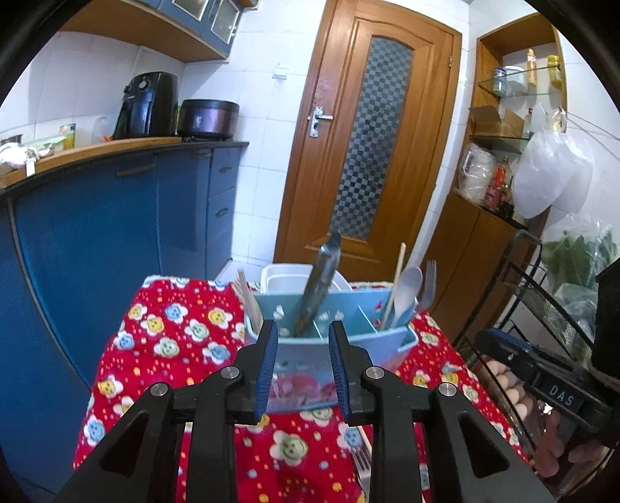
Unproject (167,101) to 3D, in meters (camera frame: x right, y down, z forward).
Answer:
(-0.533, -0.632, 0.647)

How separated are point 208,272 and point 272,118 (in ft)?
3.054

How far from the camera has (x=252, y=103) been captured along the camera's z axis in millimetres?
1113

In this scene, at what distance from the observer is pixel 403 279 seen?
0.261 metres

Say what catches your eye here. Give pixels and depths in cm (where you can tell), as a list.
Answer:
- white lidded container [287,273]: 38.1 cm
- pale spoon [408,290]: 26.2 cm
- red floral cloth [174,333]: 31.0 cm
- metal fork [429,284]: 26.0 cm
- light-blue utensil caddy [360,341]
- black wire rack [519,267]

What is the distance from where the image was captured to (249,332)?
173mm

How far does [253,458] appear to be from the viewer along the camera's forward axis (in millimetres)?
177

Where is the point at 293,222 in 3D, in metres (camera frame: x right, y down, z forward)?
(-0.071, -0.257, 1.416)

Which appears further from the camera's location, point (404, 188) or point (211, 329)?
point (404, 188)

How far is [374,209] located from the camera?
4.458 feet

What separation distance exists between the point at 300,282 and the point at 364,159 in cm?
109.2

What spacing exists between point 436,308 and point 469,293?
0.254 metres

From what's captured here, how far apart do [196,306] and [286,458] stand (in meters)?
0.272

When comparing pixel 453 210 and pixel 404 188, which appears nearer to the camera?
pixel 453 210

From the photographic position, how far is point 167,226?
71.4 cm

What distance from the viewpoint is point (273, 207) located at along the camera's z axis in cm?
141.6

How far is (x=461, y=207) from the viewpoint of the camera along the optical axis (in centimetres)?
99.4

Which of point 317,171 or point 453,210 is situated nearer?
point 453,210
